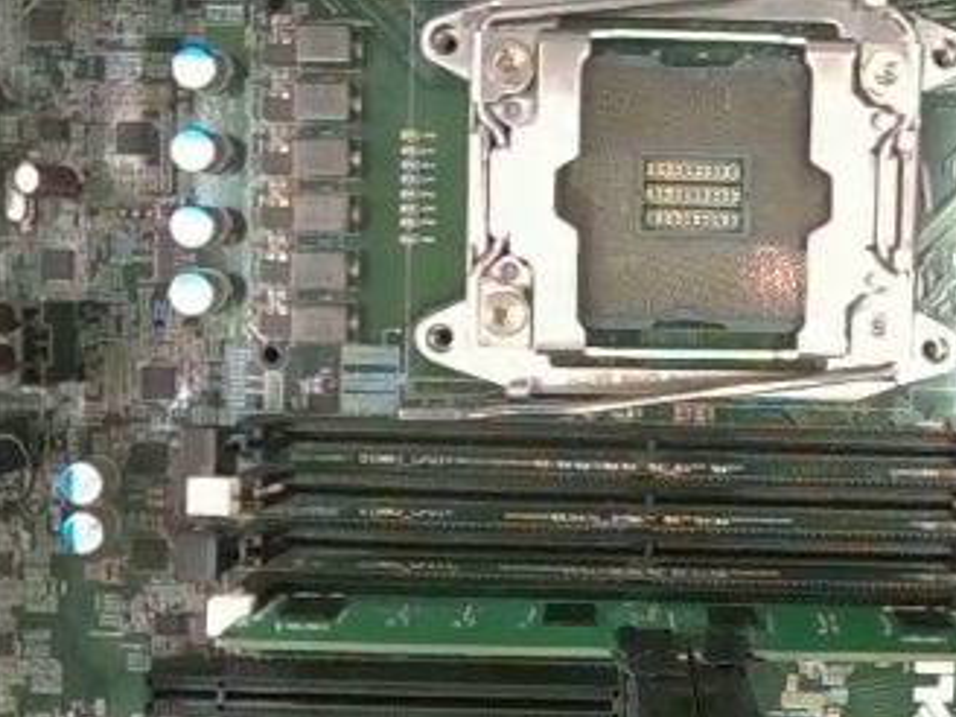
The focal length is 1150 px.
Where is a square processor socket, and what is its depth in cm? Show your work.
Position in the image: (695, 182)
Edges: (470, 182), (916, 191)
Apparent span = sqrt((916 - 470)**2 + (191 - 182)**2) = 446 px
Real span ~ 8.3 cm
Distance = focal length * real span / apparent span = 1150 * 8.3 / 446 = 21.4 cm
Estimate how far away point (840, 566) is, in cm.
22.0
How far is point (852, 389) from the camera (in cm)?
22.0
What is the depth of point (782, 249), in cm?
21.7
